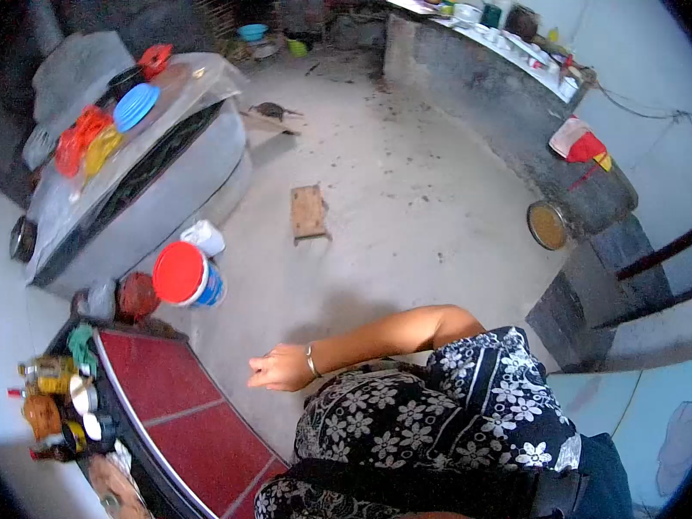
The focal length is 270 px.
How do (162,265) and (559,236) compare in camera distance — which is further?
(559,236)

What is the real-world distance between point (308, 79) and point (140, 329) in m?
2.257

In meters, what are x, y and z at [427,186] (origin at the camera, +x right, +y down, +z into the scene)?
(0.530, -0.474, 1.626)

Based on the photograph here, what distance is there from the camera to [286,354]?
38.5 centimetres

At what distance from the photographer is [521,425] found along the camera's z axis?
0.414 feet

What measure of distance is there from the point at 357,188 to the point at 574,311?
184.6cm

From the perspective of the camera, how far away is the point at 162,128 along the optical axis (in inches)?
30.67

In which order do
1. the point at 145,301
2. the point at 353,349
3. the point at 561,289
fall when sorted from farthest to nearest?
the point at 561,289 → the point at 145,301 → the point at 353,349

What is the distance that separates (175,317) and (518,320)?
201.0cm

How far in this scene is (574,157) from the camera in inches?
45.76

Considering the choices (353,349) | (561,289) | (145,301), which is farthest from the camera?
(561,289)

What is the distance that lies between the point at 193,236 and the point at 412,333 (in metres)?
1.289

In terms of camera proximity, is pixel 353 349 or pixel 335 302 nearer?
pixel 353 349

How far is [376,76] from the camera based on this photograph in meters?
1.880

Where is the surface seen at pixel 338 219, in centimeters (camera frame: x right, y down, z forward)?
(-4.5, -23.3, 153.5)

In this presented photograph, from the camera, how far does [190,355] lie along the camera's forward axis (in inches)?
46.87

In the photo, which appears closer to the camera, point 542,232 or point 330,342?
point 330,342

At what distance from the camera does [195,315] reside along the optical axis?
1332mm

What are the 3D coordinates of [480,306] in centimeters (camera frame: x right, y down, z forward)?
(78.0, 27.2, 138.7)

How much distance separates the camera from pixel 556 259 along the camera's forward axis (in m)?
1.421

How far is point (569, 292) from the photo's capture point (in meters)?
1.421

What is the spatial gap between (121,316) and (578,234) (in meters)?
3.007

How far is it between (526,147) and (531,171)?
0.176 m
